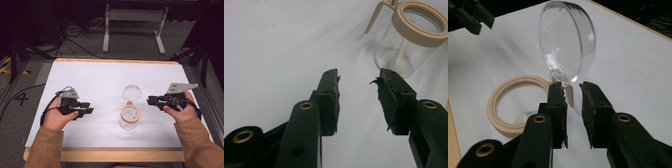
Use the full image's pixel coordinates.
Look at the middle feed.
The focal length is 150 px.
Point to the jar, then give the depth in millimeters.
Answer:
[406, 45], 197 millimeters

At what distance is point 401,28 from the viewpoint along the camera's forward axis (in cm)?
18.7

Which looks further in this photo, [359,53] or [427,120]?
[359,53]

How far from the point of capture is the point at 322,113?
81 millimetres

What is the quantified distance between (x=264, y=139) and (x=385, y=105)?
0.067m

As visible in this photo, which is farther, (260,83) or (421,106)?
(260,83)

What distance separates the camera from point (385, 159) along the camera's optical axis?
18.1 centimetres

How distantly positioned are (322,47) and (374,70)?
9.8 cm

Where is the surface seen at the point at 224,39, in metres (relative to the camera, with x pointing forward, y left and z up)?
(0.243, 0.168, 0.067)

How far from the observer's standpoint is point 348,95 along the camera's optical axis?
0.222 metres

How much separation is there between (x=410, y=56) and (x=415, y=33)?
0.039 metres

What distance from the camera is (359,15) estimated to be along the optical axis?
1.093 feet

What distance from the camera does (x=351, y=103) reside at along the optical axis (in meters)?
0.216

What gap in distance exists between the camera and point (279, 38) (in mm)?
261

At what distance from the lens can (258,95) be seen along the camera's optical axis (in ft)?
0.665

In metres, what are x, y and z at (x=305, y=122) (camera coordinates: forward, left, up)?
(0.065, 0.013, -0.016)

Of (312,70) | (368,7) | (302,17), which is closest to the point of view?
(312,70)

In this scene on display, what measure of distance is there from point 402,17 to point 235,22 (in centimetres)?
26.2
